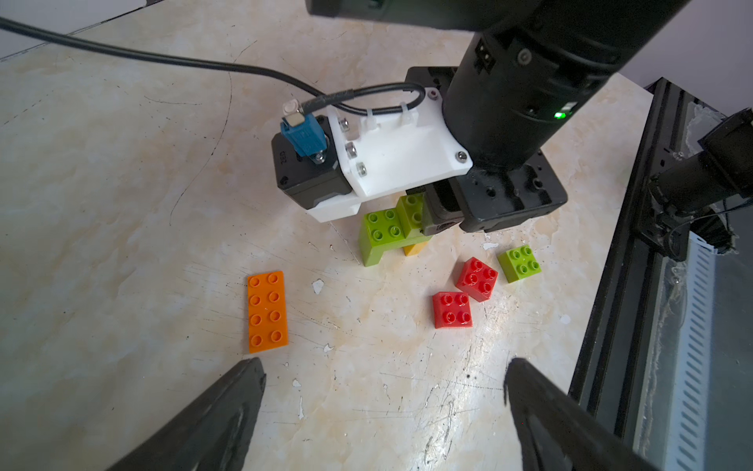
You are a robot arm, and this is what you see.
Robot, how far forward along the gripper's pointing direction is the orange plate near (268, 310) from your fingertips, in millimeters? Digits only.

118

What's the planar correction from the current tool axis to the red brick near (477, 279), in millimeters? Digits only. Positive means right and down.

[100, 81]

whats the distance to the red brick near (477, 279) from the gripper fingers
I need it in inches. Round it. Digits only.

8

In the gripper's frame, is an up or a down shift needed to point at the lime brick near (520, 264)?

down

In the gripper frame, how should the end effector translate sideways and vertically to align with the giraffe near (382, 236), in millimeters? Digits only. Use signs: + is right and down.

[3, 26]

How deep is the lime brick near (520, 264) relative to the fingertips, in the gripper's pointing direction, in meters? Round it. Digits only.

0.18

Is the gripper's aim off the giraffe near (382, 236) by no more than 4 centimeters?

yes

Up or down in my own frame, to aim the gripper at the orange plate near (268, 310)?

down

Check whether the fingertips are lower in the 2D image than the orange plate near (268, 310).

yes

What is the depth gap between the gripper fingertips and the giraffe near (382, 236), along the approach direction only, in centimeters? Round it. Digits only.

14

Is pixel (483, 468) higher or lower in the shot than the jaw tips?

lower

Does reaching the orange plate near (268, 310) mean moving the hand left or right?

left

